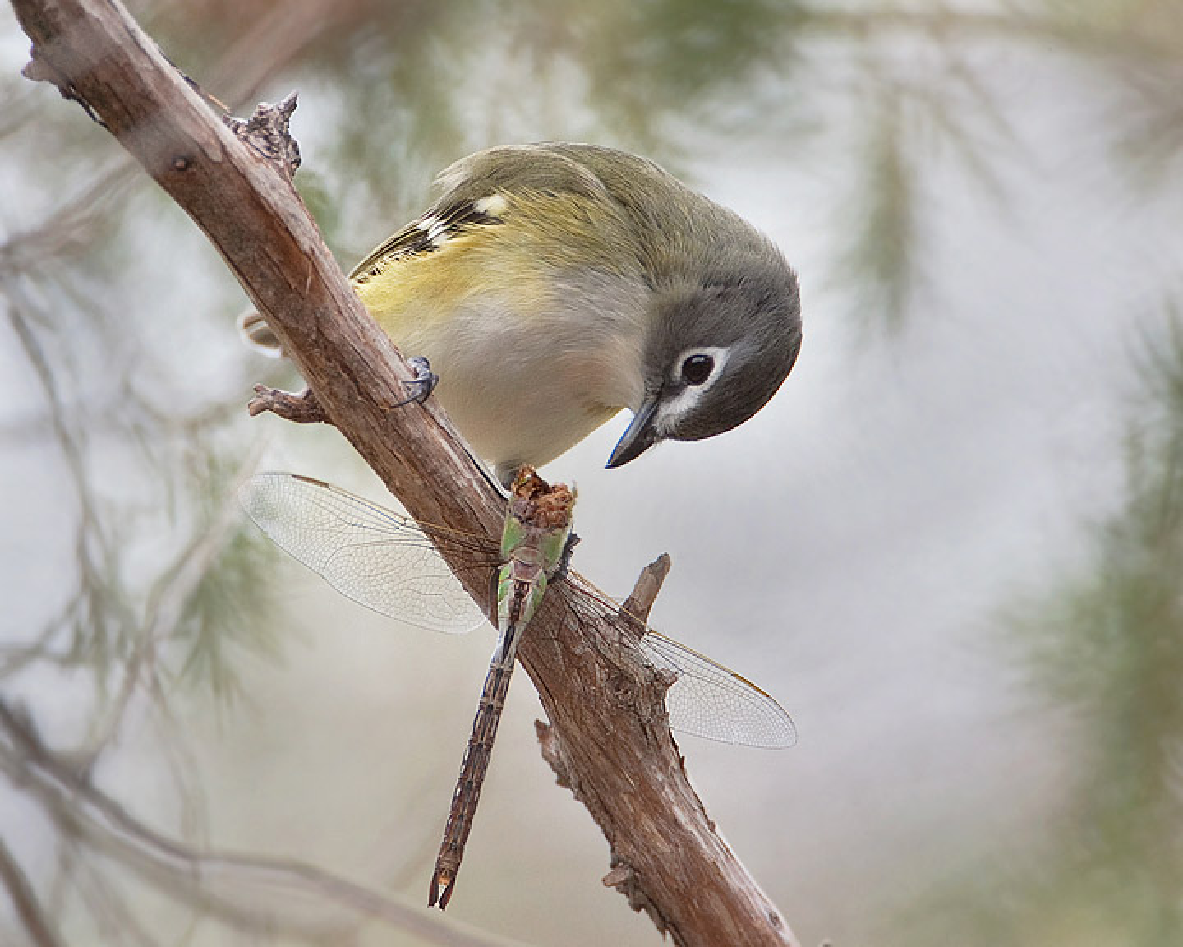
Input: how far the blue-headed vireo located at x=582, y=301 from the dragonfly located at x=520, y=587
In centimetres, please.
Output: 6.6 cm
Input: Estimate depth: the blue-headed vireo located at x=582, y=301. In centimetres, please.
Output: 30.6 cm
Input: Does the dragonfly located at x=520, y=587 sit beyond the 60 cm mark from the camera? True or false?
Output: false
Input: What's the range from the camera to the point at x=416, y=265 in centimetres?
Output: 31.1 cm
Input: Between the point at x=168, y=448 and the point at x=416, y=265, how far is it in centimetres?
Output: 6.0 cm
